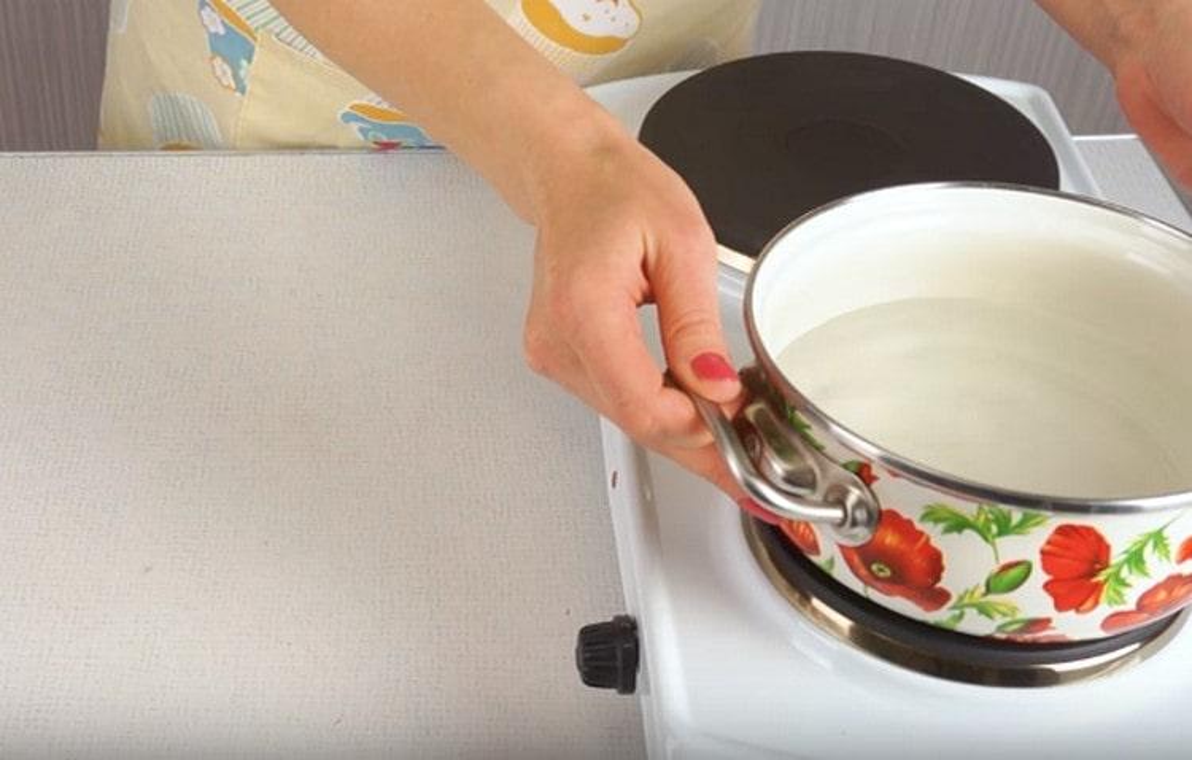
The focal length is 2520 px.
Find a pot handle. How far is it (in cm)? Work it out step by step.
Pixel: (789, 471)
Edges: (685, 391), (873, 531)
Apparent size = sqrt((873 - 685)^2 + (531 - 391)^2) = 234 px
Real size: about 8.0 cm
Distance from the camera = focal length * real size / apparent size = 2520 * 8.0 / 234 = 86.2 cm
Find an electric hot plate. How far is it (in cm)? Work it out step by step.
Pixel: (833, 135)
Edges: (642, 142), (1037, 129)
Apparent size = sqrt((1037 - 642)^2 + (142 - 129)^2) = 395 px
Real size: about 18.1 cm
Distance from the camera = focal length * real size / apparent size = 2520 * 18.1 / 395 = 115.5 cm
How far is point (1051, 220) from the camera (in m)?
0.969
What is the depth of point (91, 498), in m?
1.043
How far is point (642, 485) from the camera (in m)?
0.970
